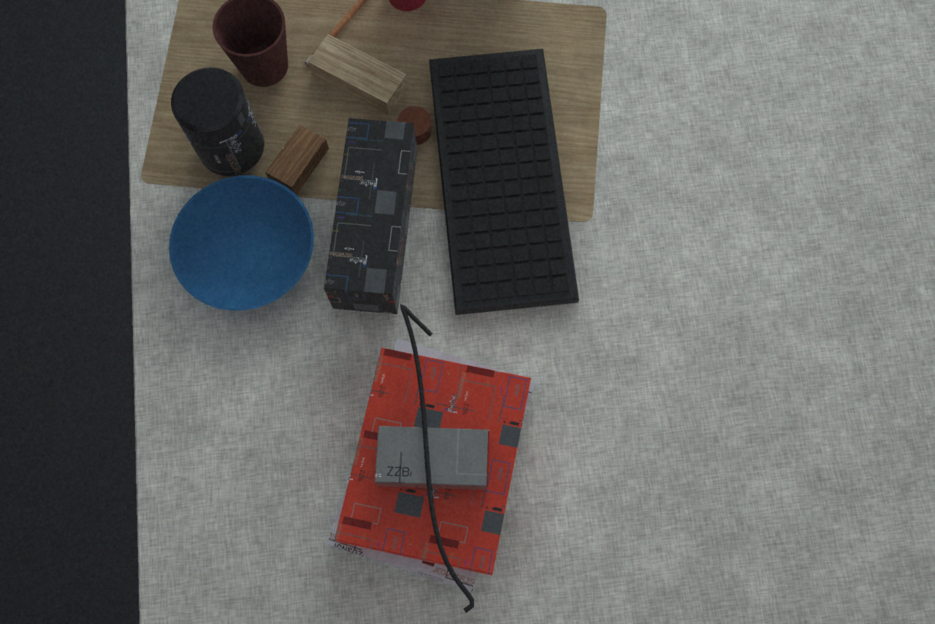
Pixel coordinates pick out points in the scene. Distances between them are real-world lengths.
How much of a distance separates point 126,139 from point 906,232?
150.9cm

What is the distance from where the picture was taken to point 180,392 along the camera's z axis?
3.397 feet

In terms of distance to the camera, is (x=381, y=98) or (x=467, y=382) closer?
(x=467, y=382)

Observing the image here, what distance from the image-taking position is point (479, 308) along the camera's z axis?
3.427 feet

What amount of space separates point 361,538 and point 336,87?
50.9 centimetres

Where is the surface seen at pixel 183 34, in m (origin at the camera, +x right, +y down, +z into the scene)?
(-0.328, -0.321, 1.161)

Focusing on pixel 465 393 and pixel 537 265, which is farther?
pixel 537 265

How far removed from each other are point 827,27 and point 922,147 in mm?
177

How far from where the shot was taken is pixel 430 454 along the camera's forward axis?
3.083 ft

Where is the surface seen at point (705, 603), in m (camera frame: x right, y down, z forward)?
(0.230, 0.281, 0.968)

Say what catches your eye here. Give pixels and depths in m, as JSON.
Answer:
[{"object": "cylinder", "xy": [418, 122], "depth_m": 1.100}]

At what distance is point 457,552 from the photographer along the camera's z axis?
939 mm

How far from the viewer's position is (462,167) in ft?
3.58

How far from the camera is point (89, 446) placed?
1.83 m

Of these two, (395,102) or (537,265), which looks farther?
(395,102)

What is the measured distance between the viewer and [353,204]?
40.29 inches

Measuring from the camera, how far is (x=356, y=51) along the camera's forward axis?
1.12 metres

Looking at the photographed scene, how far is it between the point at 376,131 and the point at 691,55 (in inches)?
14.94
